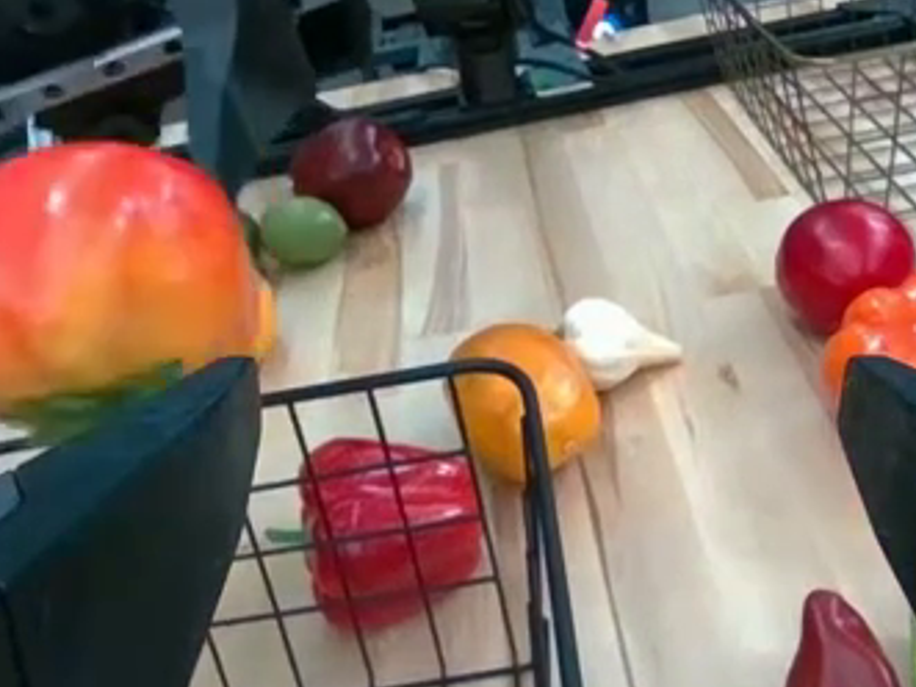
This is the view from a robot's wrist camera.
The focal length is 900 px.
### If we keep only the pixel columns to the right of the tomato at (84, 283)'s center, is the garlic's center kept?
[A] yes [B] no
[A] yes

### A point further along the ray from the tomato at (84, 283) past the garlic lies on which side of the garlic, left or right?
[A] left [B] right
[B] right

